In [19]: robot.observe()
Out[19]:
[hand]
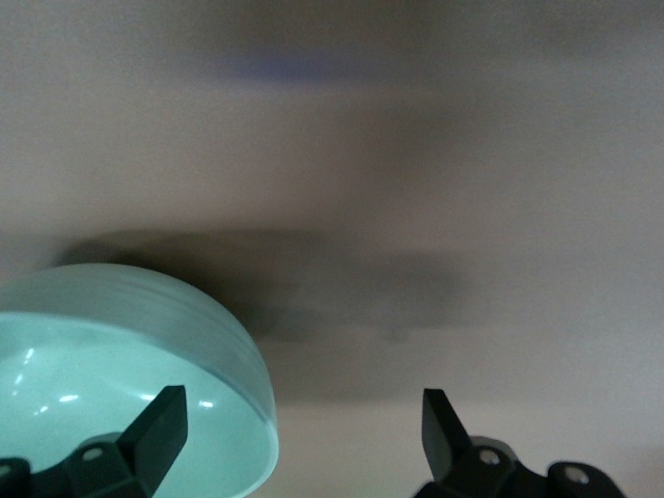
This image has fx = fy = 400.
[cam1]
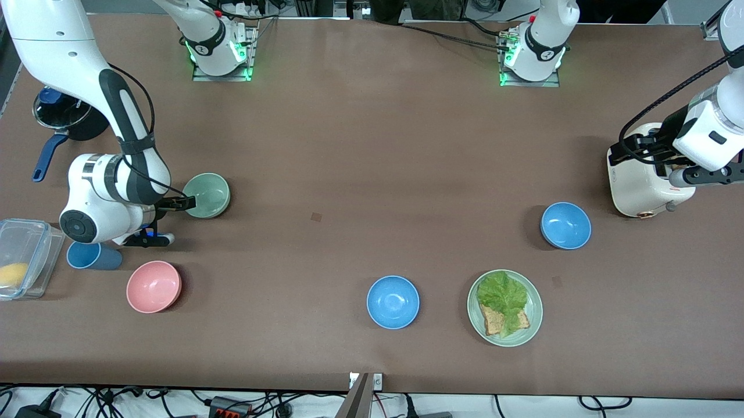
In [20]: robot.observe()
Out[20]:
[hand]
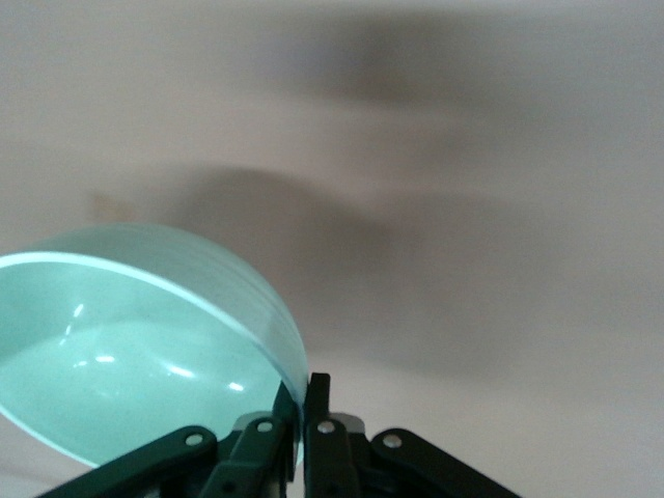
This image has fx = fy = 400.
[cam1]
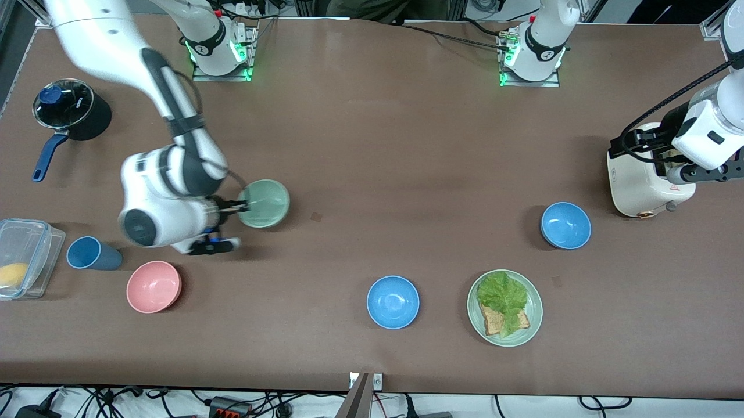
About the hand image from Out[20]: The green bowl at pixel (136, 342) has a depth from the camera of 19cm.
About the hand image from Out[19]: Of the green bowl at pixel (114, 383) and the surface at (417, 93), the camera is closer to the surface at (417, 93).
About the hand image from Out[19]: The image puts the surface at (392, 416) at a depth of 24cm.
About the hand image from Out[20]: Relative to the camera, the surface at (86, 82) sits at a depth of 21cm.
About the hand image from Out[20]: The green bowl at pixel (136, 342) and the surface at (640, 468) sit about 36cm from each other.
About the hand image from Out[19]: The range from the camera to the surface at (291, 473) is 28cm.
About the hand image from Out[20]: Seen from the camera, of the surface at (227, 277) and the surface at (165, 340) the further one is the surface at (165, 340).
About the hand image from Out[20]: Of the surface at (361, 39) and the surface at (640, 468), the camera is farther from the surface at (640, 468).
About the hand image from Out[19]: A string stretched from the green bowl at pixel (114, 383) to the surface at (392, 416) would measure 16cm.
